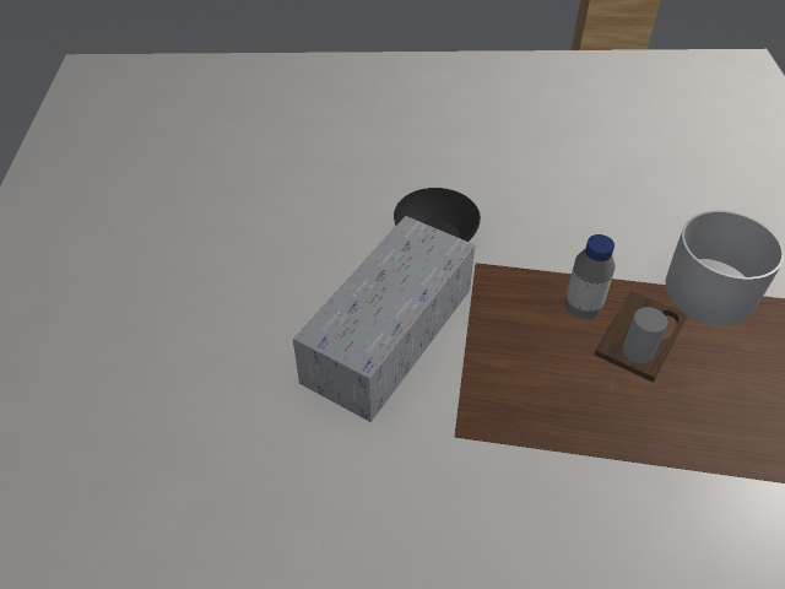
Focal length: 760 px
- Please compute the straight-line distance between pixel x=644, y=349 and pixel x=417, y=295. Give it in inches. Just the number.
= 10.1
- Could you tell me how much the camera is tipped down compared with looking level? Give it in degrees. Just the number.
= 48
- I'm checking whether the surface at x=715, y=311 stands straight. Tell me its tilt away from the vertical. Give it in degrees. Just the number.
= 3
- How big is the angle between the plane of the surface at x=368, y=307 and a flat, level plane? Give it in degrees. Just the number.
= 0
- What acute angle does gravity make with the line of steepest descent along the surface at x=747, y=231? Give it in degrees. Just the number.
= 1
